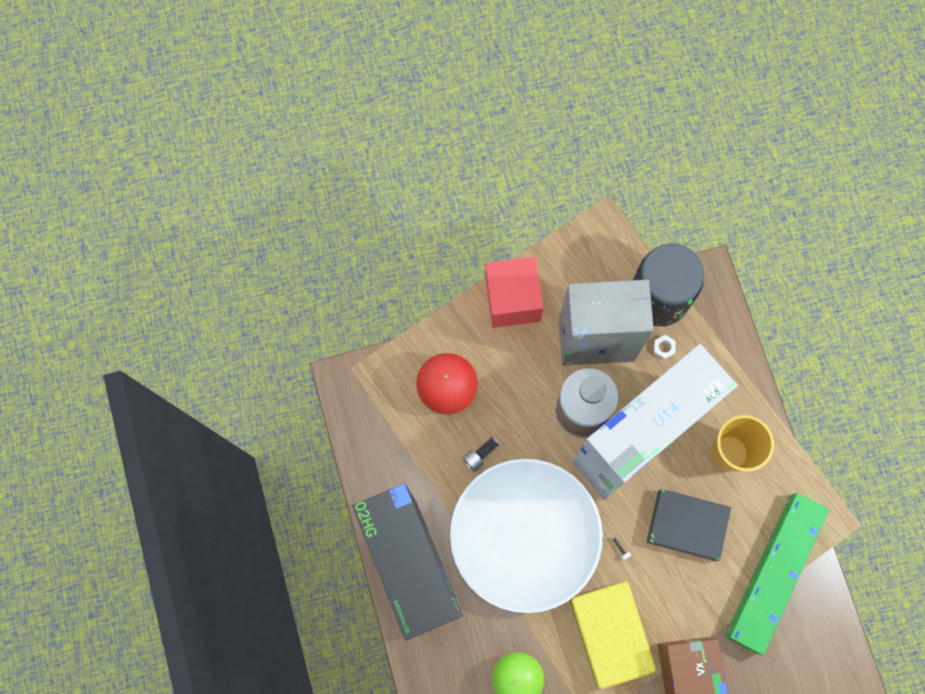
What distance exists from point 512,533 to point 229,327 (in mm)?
897

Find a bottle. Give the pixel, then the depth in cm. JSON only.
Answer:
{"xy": [586, 402], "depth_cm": 129.7}

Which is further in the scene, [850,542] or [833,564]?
[850,542]

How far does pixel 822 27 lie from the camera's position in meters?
2.213

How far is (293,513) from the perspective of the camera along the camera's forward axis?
2.021 m

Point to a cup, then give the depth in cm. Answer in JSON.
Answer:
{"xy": [742, 445], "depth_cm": 141.6}

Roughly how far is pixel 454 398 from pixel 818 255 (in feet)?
3.350

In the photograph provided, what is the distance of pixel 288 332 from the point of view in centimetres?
209.4

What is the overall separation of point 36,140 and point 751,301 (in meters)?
1.389

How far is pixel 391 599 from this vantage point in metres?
1.166

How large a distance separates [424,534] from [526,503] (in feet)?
0.834

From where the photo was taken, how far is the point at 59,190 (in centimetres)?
216.4

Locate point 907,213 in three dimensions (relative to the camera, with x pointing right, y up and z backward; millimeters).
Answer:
(832, 250, -2126)

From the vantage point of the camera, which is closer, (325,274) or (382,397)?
(382,397)

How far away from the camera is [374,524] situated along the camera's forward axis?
1183mm

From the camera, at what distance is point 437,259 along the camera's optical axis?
212.1 centimetres

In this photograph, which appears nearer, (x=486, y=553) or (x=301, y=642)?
(x=486, y=553)

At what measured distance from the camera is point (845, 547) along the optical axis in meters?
1.992

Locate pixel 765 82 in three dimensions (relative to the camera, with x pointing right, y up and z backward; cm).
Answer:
(58.2, 50.8, -218.9)
